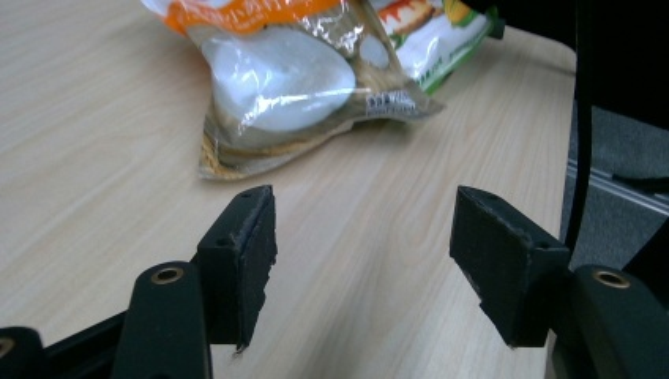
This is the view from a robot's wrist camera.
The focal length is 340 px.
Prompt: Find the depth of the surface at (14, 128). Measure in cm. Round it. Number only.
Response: 20

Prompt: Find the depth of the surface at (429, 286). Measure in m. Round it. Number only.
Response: 0.16

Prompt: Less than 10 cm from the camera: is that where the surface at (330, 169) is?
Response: nope

